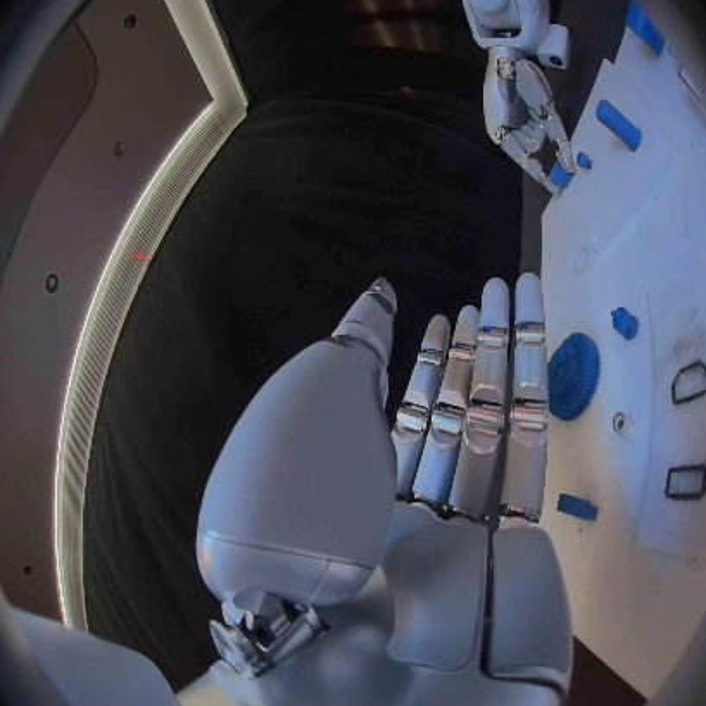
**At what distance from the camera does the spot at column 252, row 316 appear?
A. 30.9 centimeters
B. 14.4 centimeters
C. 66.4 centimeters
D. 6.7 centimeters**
C

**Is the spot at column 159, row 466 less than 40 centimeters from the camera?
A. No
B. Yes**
A

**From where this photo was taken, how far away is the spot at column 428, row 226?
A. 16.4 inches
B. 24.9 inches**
B

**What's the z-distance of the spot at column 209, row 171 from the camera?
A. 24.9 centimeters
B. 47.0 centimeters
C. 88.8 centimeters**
C

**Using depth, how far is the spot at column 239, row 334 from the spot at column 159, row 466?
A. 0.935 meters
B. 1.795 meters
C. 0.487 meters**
C

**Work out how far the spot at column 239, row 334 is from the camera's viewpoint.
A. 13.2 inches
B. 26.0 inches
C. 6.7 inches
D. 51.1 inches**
B

